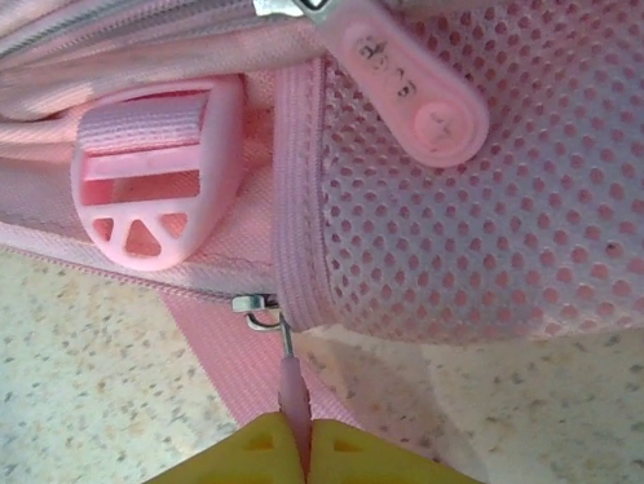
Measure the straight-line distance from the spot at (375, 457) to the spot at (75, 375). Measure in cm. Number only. 14.4
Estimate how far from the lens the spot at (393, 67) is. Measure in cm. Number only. 7.6
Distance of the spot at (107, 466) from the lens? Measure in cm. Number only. 16.9
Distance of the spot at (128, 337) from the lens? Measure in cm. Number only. 17.3
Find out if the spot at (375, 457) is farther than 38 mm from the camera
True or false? True.
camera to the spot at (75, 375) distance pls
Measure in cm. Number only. 17.9
